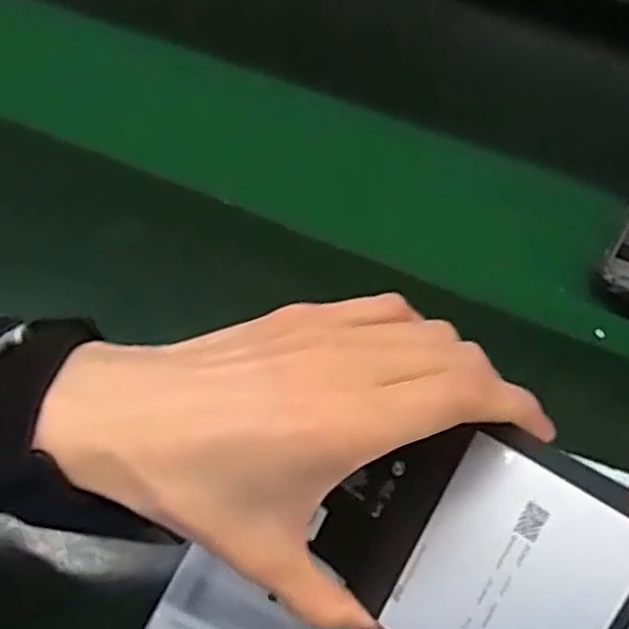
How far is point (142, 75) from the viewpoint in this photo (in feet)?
2.248

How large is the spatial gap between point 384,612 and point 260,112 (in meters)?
0.462

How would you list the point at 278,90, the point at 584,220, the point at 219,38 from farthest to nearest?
the point at 219,38 → the point at 278,90 → the point at 584,220

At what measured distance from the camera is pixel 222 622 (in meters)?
0.368

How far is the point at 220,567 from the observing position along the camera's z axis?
0.380 metres

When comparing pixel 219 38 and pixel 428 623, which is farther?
pixel 219 38

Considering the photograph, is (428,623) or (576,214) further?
(576,214)

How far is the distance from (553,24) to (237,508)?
585 millimetres

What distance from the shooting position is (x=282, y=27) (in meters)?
0.793

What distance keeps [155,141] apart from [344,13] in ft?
0.766

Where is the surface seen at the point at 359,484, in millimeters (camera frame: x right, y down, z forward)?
(18, 67, 286)

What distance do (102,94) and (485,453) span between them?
531 millimetres

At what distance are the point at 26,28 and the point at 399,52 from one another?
31.9cm

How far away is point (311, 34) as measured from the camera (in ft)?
2.569

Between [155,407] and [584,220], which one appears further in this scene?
[584,220]

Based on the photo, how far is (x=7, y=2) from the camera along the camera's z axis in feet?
2.415

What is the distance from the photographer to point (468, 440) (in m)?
0.262

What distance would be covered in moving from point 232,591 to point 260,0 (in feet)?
1.985

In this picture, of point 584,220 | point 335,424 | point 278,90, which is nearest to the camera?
point 335,424

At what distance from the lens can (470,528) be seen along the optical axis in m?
0.257

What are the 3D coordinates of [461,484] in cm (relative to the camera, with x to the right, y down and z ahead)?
(5.3, 6.2, 26.1)

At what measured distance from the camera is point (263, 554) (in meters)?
0.255

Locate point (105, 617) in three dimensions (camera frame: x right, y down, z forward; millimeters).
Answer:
(-111, 163, 392)
